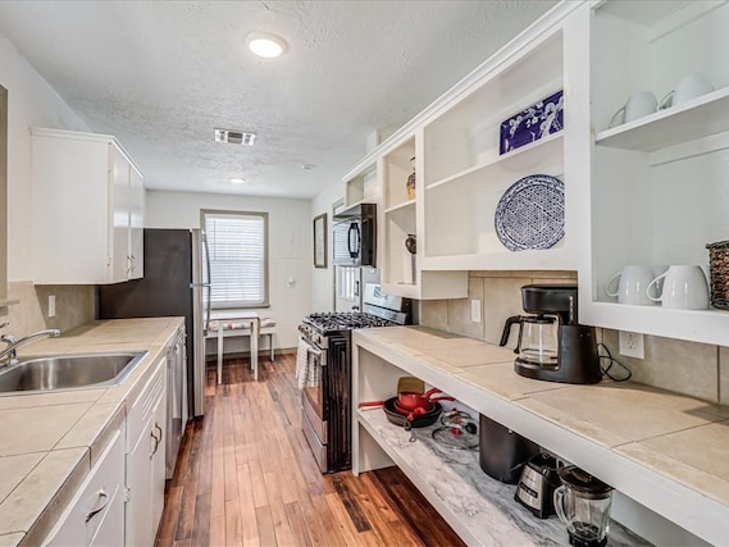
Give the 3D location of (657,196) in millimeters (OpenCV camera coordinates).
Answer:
(917, -240, 1186)

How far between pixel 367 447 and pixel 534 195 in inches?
73.7

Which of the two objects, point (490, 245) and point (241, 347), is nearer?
point (490, 245)

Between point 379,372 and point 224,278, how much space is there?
12.8 ft

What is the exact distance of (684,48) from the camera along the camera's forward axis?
1110 mm

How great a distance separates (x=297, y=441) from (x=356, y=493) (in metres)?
0.87

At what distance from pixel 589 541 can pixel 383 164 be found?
87.4 inches

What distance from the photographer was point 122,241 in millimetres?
2574

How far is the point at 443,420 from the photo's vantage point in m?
2.18

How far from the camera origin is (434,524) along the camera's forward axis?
2029mm

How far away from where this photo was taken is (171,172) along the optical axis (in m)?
4.46

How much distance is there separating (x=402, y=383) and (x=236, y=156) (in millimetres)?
2745

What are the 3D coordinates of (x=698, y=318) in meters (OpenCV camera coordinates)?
(0.77, 0.10, 0.87)

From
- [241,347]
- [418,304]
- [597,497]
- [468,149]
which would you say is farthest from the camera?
[241,347]

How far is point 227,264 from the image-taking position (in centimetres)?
579

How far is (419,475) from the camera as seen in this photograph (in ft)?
5.47

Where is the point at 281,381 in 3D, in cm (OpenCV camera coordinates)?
(-100, 129, 468)

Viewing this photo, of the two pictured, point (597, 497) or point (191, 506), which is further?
point (191, 506)

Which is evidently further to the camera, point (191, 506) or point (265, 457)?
point (265, 457)

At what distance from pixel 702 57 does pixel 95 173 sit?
2.79m

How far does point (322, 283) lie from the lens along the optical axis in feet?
18.4

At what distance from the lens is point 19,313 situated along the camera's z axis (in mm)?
2007

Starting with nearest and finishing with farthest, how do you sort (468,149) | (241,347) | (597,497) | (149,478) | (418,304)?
(597,497) < (149,478) < (468,149) < (418,304) < (241,347)
